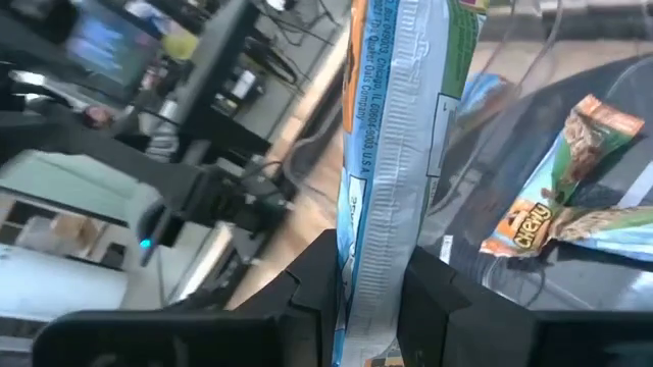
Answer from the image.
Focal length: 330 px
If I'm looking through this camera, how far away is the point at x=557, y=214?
23.5 cm

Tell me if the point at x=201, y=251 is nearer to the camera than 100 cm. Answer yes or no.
no

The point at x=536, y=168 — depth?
25.5 cm

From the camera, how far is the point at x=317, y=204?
49.4 cm

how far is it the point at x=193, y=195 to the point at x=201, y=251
267.3 cm

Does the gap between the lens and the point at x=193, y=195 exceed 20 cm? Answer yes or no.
yes

